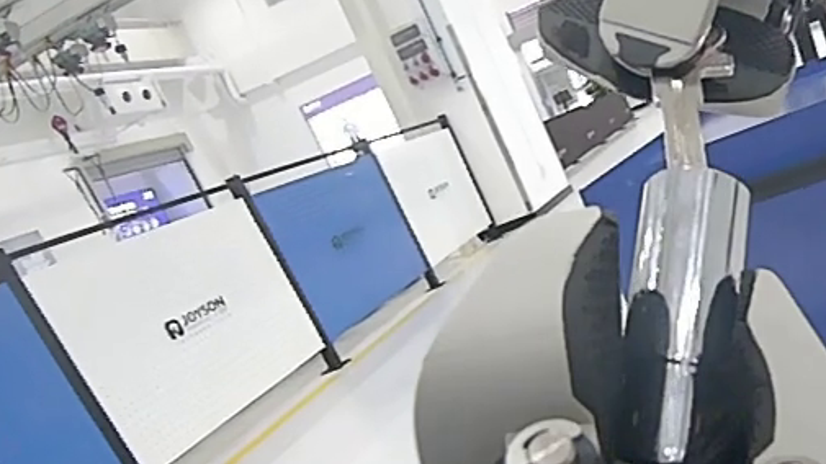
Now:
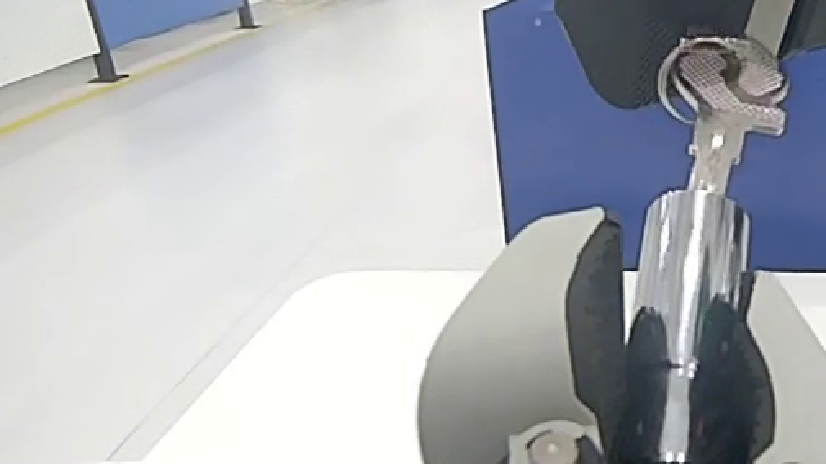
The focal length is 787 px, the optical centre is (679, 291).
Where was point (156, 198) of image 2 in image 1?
[391, 455]
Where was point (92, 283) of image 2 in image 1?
out of view
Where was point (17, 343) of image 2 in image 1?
out of view
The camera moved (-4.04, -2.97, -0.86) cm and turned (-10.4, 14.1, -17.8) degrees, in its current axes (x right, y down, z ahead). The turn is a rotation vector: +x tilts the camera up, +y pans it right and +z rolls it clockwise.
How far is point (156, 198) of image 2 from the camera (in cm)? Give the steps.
In image 1: (391, 455)
Lens distortion: too large to triangulate
Depth by eye ≈ 241.8 cm
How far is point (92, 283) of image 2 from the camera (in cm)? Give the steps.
In image 1: out of view, so can't triangulate
Depth by eye ≈ 192.5 cm
